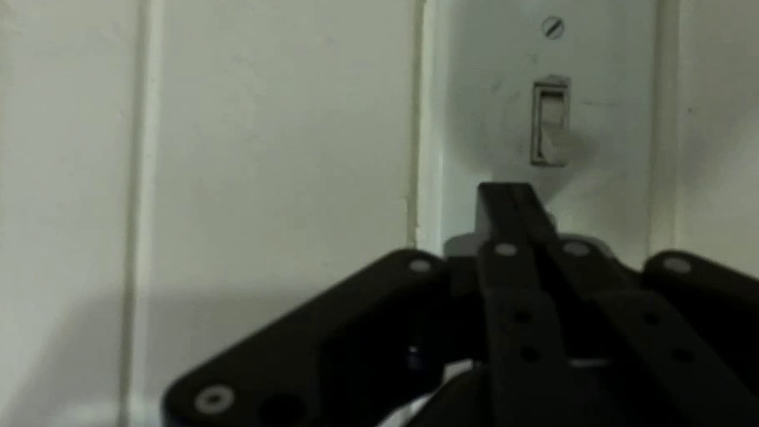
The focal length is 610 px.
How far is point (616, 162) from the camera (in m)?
0.19
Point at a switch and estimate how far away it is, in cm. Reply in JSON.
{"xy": [551, 95], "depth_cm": 18.8}
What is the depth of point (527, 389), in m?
0.08
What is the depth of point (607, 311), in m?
0.10
